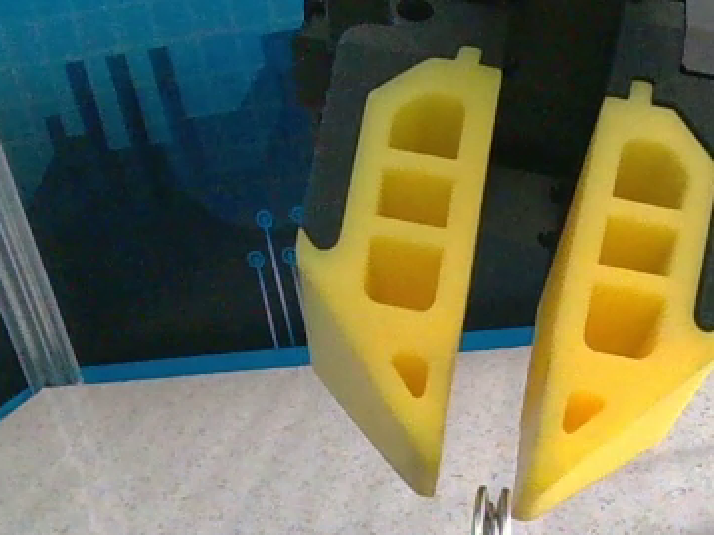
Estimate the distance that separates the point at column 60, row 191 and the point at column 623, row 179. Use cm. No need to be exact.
~77 centimeters

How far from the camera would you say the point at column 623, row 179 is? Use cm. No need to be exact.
12 centimeters from the camera.

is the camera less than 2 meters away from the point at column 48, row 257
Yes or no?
yes

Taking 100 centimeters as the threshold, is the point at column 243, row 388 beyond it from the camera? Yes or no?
no

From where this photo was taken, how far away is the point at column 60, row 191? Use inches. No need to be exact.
It's about 32 inches away.

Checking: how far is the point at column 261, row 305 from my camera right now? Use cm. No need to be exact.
Roughly 80 centimeters.

